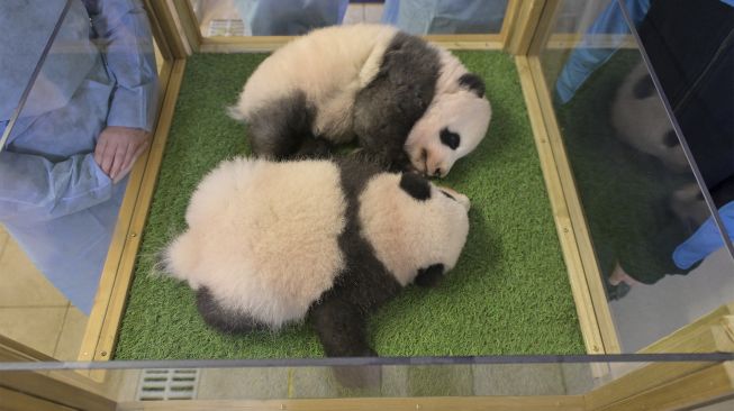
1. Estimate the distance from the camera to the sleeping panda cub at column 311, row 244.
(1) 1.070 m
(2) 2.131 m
(1)
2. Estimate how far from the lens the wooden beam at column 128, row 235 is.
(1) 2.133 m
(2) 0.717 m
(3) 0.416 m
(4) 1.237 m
(4)
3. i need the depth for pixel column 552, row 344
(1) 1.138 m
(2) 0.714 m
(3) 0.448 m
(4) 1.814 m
(1)
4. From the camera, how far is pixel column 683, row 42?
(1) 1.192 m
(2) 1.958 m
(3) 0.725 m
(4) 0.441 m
(1)
